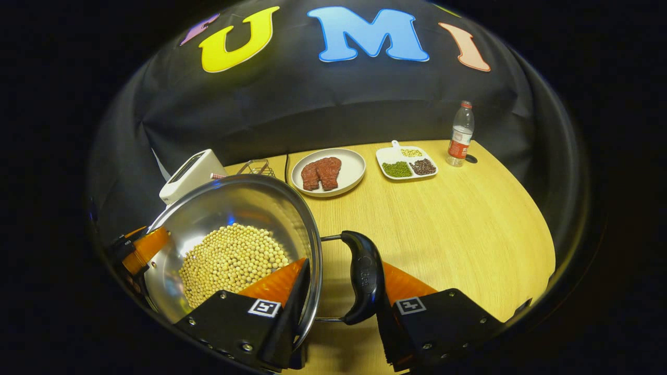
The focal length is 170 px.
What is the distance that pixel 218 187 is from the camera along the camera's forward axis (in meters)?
0.197

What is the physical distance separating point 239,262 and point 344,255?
180 millimetres

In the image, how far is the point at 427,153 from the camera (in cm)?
46.8

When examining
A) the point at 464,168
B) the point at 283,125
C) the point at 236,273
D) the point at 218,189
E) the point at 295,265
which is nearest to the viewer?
the point at 295,265

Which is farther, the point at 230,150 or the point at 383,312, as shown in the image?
the point at 230,150

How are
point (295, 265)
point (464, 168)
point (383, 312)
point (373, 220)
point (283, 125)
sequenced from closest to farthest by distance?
point (383, 312), point (295, 265), point (373, 220), point (464, 168), point (283, 125)

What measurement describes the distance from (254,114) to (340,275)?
1.865ft

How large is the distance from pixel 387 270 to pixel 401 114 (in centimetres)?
53.2

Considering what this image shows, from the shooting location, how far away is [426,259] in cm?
23.8

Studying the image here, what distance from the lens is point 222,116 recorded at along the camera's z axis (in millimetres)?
440

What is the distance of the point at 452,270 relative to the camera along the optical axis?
0.206m

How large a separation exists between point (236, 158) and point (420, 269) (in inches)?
28.31

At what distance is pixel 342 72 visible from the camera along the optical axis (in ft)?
1.203

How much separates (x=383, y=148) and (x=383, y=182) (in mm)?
160

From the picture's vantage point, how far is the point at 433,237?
0.267 metres

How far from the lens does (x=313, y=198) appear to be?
411 mm

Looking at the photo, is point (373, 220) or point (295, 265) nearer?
point (295, 265)

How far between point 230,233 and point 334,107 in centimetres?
47.0

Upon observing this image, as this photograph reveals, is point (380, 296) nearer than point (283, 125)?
Yes

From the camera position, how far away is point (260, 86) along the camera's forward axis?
0.379 m

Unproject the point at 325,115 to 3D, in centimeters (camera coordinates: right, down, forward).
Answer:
(-2.7, -27.4, 47.7)

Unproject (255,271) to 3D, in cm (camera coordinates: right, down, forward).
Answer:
(-9.3, 10.6, 16.0)

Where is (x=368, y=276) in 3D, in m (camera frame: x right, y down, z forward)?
(0.022, 0.063, 0.094)
